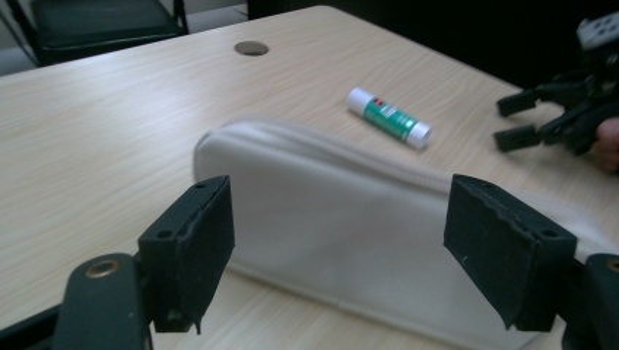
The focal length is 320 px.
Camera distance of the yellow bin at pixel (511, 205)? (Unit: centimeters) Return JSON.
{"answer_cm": null}
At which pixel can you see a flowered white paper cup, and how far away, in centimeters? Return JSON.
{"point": null, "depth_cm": null}
